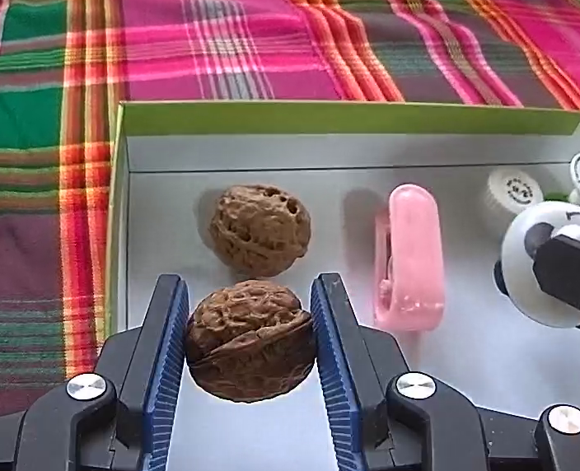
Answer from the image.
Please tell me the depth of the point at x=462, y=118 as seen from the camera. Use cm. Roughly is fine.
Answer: 19 centimetres
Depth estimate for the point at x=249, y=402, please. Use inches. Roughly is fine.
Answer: 5 inches
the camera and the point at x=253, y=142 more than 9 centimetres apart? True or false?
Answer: true
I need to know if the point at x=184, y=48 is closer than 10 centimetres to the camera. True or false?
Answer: false
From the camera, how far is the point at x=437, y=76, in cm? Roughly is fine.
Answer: 26 centimetres
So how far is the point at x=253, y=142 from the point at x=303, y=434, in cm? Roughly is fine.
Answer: 10 centimetres
